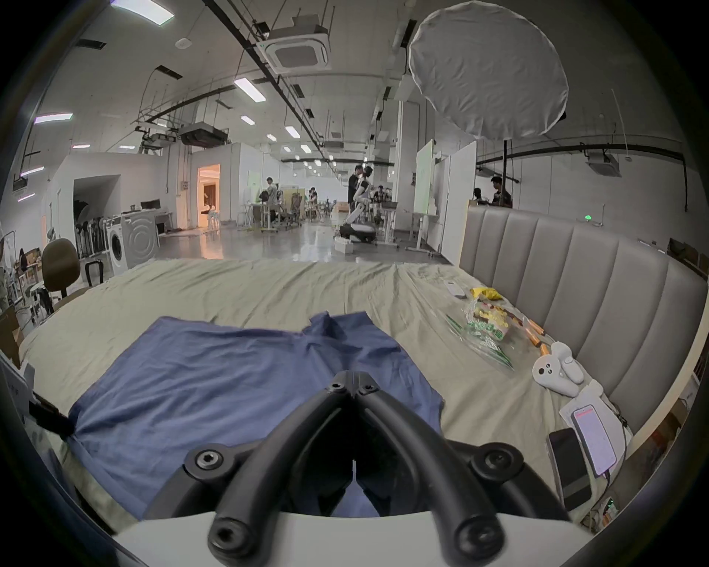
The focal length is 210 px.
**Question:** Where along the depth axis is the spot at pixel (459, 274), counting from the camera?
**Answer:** roughly 0.93 m

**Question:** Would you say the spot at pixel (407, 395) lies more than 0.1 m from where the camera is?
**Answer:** yes

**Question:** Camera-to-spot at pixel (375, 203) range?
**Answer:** roughly 3.92 m

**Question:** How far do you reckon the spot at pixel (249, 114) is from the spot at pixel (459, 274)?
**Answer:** roughly 8.08 m

